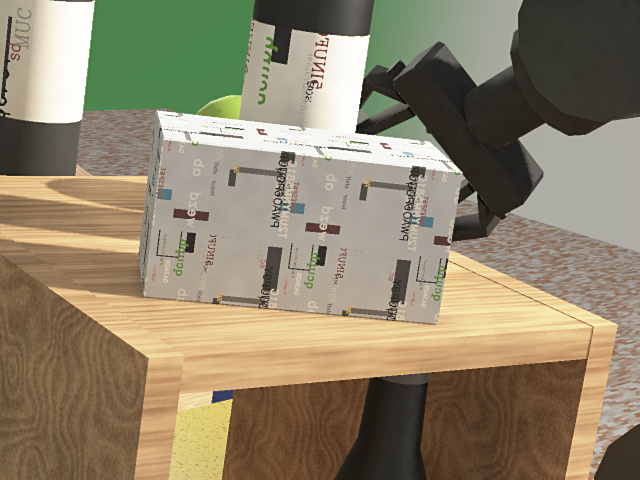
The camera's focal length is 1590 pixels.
Would you say pixel [71, 380] or pixel [612, 473] is farther from the camera?

pixel [612, 473]

which of pixel [13, 448] and pixel [471, 235] does the camera see from farther away

pixel [471, 235]

Of pixel [387, 455] and pixel [243, 409], which is a longer way from the camera?

pixel [243, 409]

What depth does the camera see the box at [296, 219] at? A rough figure will do. Don't use digits.

twenty-eight inches

Tell me how far it is between pixel [612, 473] and the box at [296, 219]. A rough figure will do. Don't use digits.

sixteen inches

